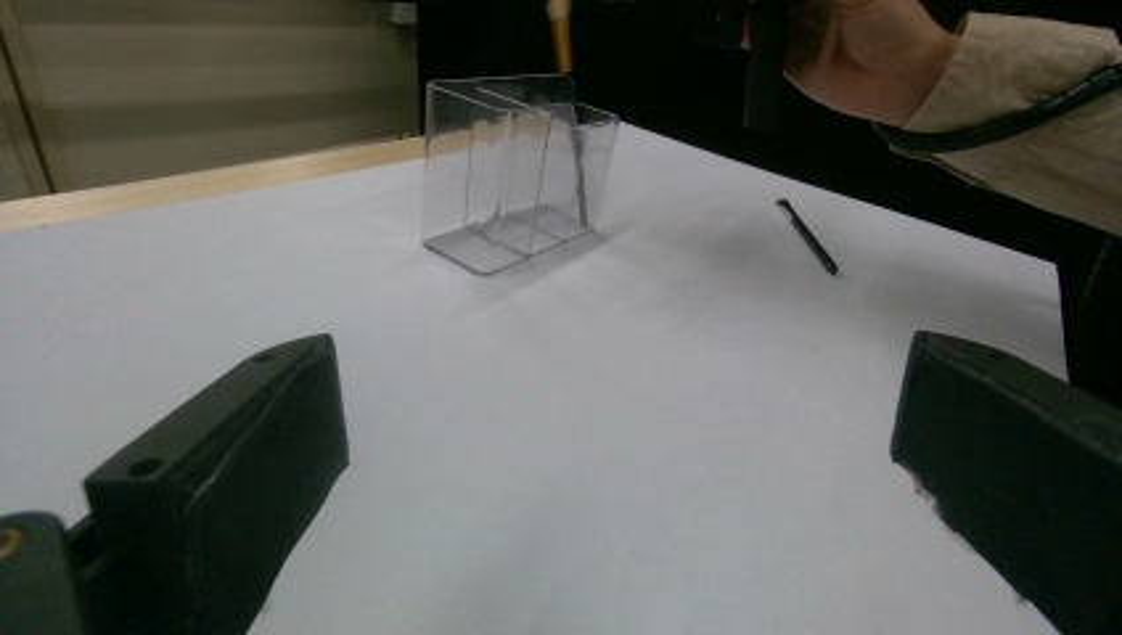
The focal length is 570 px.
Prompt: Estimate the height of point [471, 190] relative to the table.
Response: Approximately 5.0 centimetres.

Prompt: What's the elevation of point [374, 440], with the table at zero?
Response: Approximately 0.0 centimetres.

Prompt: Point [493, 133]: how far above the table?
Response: Approximately 8.6 centimetres.

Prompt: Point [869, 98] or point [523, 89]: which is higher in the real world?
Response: Point [869, 98].

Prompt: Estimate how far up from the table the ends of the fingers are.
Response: Approximately 11.0 centimetres.

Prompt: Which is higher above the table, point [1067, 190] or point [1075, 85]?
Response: Point [1075, 85].

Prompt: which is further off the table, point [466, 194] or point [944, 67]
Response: Point [944, 67].

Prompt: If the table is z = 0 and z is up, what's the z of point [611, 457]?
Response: Approximately 0.0 centimetres.

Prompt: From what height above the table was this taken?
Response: Approximately 17.4 centimetres.

